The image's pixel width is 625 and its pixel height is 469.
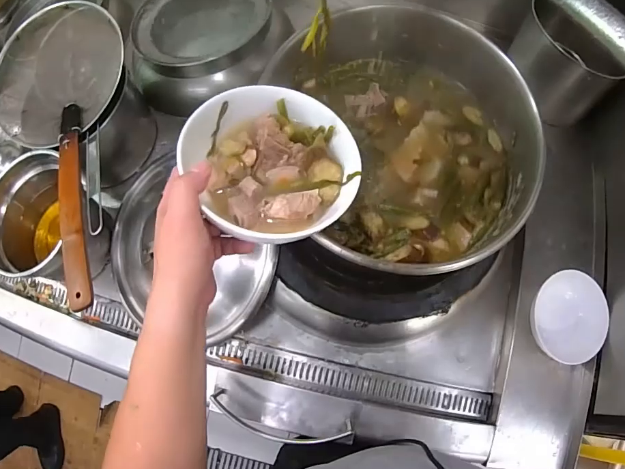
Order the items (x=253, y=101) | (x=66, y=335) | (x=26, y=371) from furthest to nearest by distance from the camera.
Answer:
(x=26, y=371) > (x=66, y=335) > (x=253, y=101)

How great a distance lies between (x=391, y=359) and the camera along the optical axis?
77.2 cm

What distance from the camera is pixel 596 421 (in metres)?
0.606

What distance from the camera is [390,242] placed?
530mm

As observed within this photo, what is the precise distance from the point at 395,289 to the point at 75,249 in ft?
1.652

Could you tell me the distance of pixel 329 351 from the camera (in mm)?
767

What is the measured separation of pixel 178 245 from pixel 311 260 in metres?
0.395

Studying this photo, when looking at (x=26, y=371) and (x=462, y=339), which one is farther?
(x=26, y=371)

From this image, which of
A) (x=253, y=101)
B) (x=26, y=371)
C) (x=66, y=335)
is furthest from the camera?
(x=26, y=371)

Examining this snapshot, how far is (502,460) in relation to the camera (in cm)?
64.9

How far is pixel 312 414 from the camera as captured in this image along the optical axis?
665mm

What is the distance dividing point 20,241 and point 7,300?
0.486ft

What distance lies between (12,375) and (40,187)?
1239mm

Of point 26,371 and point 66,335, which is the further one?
point 26,371

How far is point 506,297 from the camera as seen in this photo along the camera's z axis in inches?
30.91

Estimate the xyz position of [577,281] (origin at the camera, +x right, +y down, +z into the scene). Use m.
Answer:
(0.511, 0.085, 0.693)

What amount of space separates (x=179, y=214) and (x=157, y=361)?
12.5 centimetres

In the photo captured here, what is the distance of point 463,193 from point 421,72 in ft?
0.698

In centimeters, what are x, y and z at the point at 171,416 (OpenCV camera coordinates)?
(-12.4, 15.6, 32.6)

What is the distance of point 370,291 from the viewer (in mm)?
681

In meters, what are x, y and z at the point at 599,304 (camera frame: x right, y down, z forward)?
(0.561, 0.130, 0.674)

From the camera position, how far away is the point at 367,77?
0.608 metres
